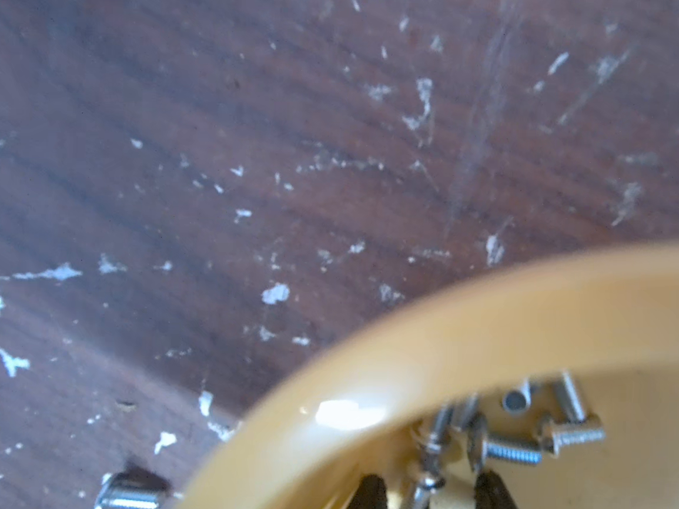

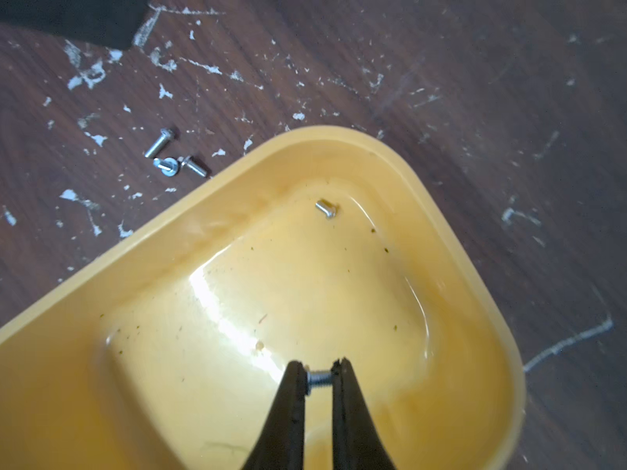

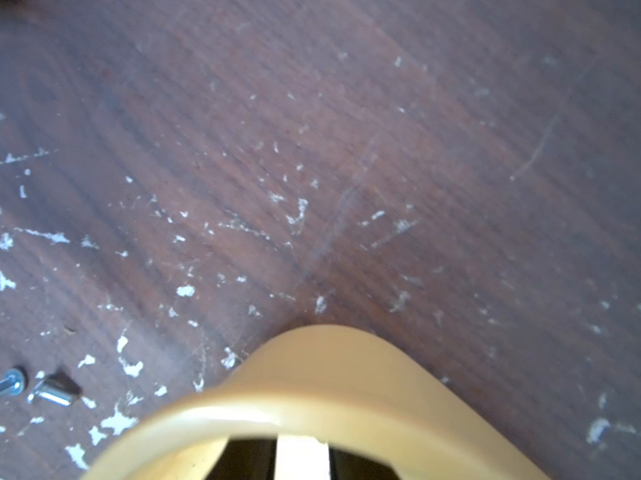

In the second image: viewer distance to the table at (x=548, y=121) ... 16.9 cm
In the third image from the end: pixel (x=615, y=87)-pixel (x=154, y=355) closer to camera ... Pixel (x=615, y=87)
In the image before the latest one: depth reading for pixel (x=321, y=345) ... 17.7 cm
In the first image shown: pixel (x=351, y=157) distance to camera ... 9.2 cm
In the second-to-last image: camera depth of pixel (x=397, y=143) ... 17.4 cm
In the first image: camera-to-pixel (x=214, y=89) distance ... 10.3 cm
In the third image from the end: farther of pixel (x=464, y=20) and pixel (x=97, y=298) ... Pixel (x=97, y=298)
